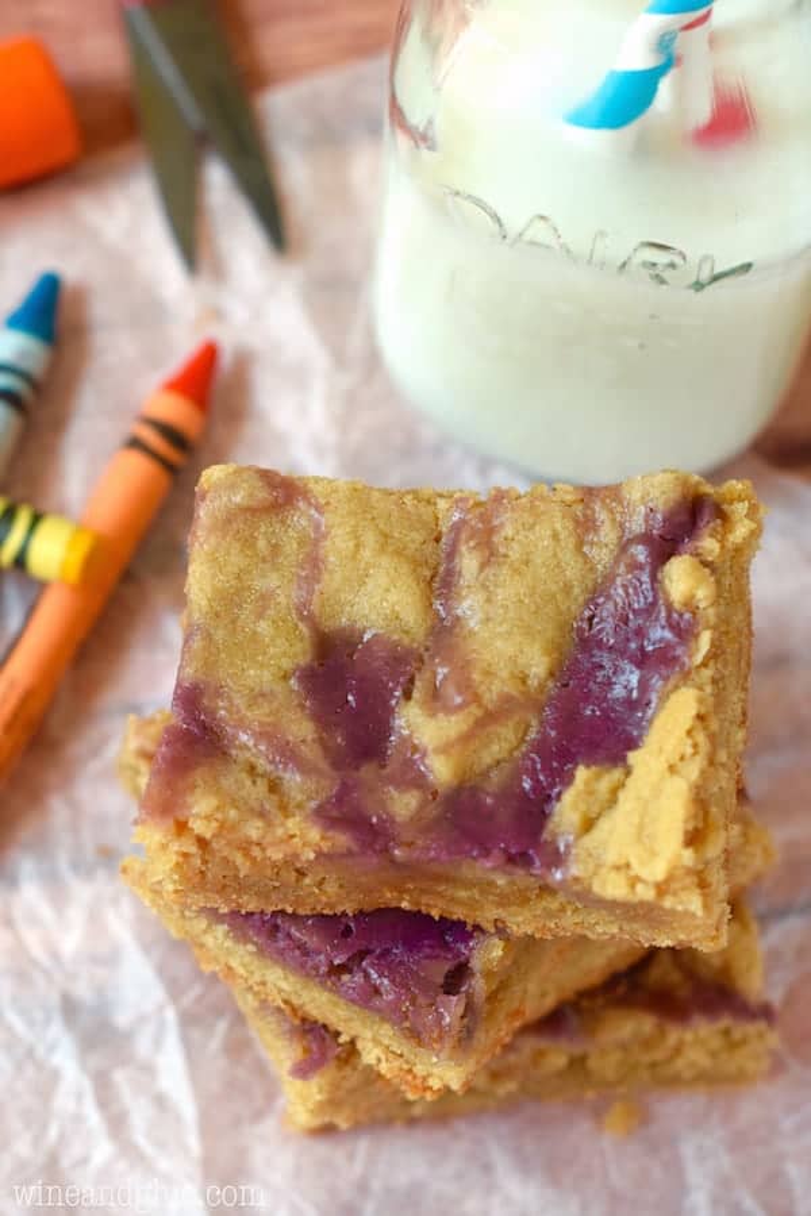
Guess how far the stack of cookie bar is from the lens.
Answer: 0.245 m
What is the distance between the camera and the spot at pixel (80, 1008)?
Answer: 0.303 m
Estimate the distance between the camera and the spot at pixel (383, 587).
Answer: 0.256 m
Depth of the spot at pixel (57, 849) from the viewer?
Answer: 0.314 m
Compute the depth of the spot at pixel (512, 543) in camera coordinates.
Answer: 0.257 m
